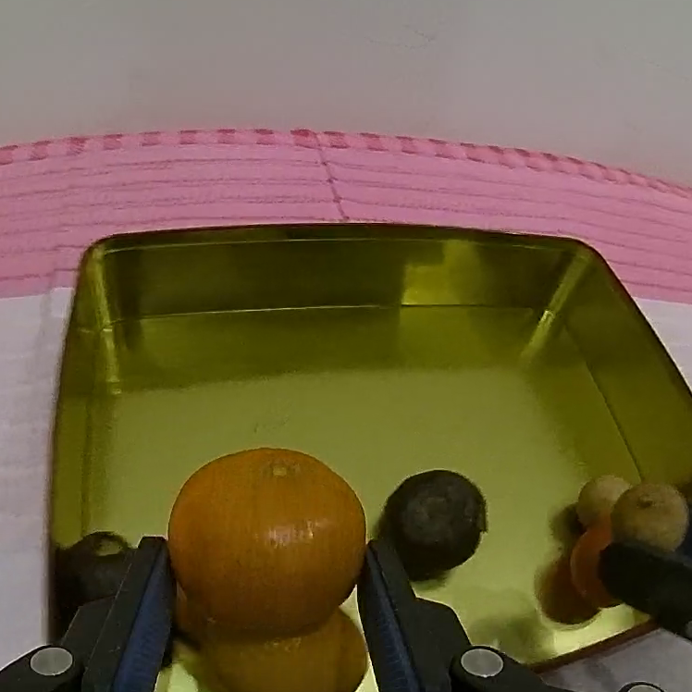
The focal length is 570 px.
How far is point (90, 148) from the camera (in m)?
0.344
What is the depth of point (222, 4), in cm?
29.4
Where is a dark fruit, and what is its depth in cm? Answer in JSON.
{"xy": [433, 524], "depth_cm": 18.0}
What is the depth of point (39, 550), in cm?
18.8
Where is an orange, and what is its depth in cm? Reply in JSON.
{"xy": [268, 532], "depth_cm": 10.5}
